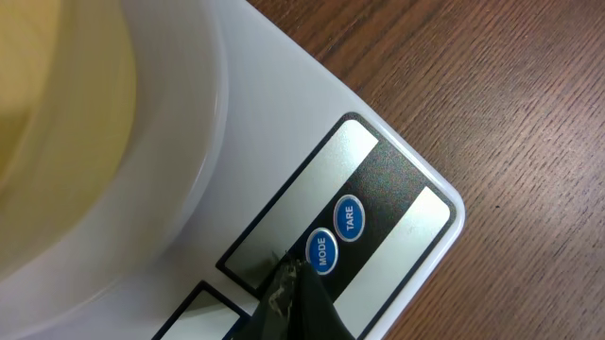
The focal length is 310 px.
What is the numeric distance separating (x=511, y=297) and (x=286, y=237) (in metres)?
0.10

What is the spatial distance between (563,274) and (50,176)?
192 millimetres

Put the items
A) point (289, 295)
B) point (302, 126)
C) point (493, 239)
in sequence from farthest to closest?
point (493, 239) > point (302, 126) > point (289, 295)

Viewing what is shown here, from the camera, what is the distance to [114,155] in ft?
0.28

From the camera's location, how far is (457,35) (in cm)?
13.4

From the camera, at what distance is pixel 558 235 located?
0.13m

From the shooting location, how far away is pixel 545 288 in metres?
0.13

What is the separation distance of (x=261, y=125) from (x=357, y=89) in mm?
50

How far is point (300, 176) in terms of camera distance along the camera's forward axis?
0.10 metres

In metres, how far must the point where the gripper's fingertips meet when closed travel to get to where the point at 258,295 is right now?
0.02

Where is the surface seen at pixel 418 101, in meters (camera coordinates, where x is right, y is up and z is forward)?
(0.049, 0.029, 0.130)

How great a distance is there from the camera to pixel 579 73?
13.7cm

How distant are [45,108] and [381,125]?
101mm

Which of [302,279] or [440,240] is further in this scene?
[440,240]

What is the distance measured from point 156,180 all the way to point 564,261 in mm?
163

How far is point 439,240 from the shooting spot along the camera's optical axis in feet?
0.36

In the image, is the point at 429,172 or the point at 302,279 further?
the point at 429,172

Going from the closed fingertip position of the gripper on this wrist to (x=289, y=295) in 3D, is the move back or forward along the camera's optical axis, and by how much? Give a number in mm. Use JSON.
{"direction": "back", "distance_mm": 24}

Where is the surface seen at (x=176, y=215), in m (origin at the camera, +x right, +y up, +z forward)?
(-0.036, -0.013, 0.088)

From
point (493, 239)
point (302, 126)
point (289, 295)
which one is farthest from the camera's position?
point (493, 239)

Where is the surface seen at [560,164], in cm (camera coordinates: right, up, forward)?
(11.2, 0.3, 13.3)

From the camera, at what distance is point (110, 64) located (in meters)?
0.09

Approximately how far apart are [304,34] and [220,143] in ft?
0.21

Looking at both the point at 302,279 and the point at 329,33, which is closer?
the point at 302,279

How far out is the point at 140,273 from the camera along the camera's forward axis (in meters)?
0.09

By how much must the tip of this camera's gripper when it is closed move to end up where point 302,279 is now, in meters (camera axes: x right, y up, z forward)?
(0.001, 0.005, -0.015)

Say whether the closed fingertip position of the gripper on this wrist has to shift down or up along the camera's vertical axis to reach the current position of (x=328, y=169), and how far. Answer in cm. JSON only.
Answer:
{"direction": "up", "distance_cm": 3.4}
